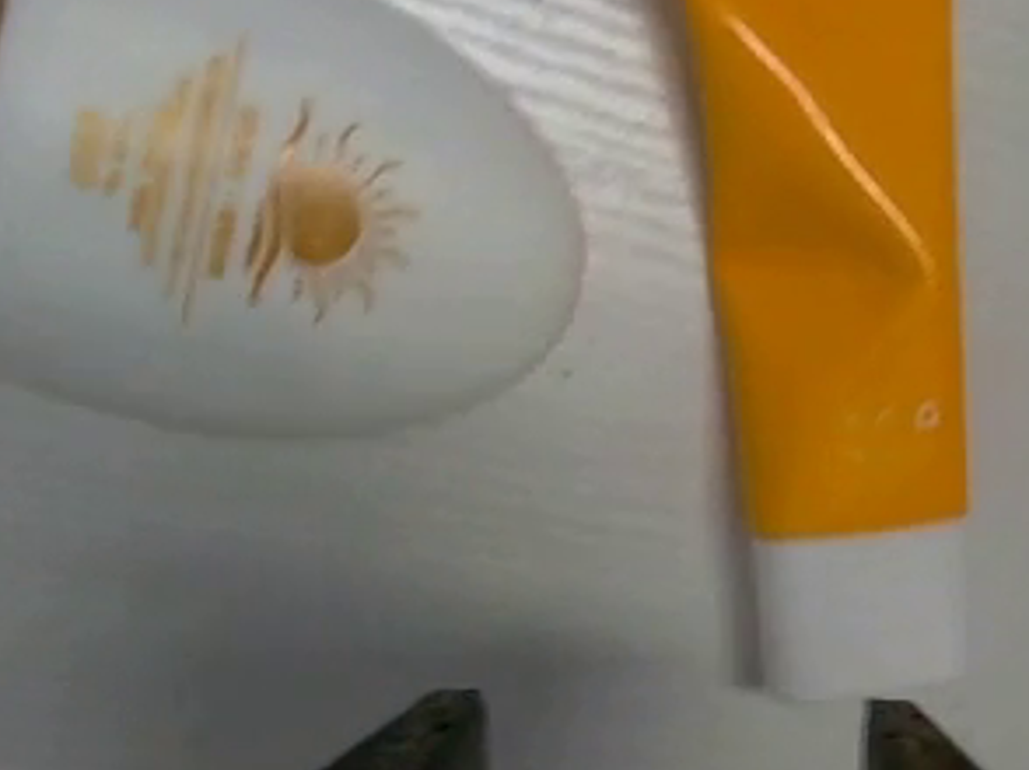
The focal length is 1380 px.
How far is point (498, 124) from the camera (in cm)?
18.4
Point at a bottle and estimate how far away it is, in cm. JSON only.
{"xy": [187, 183], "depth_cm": 16.6}
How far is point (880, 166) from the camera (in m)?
0.193
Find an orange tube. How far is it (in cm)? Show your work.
Position in the image: (817, 15)
Edge pixels: (719, 309), (960, 297)
Size in the image = sqrt((960 - 719)^2 + (309 - 297)^2) = 241 px
Actual size ≈ 3.6 cm
Depth = focal length * actual size / size in the image = 1380 * 3.6 / 241 = 20.6 cm
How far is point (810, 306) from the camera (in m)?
0.200
